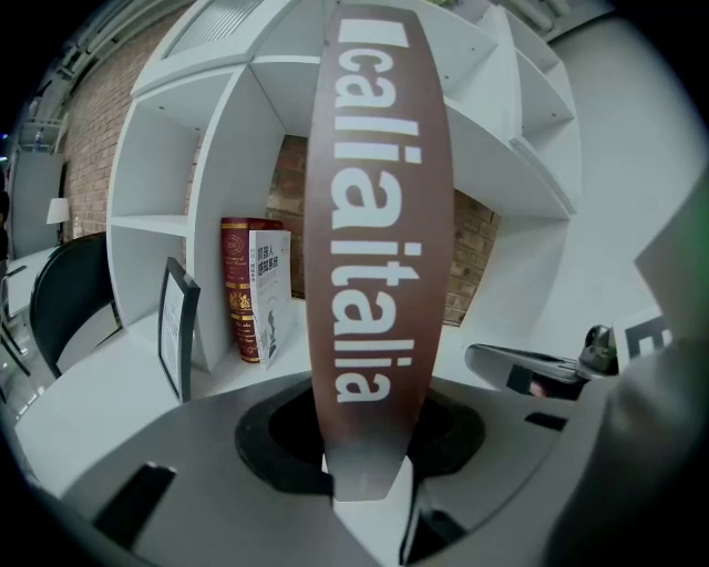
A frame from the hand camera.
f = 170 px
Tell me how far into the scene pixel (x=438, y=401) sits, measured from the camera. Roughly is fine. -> Around 5cm.
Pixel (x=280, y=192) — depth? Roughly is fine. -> Around 42cm.
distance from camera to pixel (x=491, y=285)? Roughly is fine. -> Around 46cm.
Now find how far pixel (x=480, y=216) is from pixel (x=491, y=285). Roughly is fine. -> Around 25cm.
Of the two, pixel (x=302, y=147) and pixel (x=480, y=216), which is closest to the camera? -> Pixel (x=302, y=147).
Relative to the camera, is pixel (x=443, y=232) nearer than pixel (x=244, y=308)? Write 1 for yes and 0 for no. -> 1
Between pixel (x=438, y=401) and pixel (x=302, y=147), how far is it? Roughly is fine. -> Around 58cm.
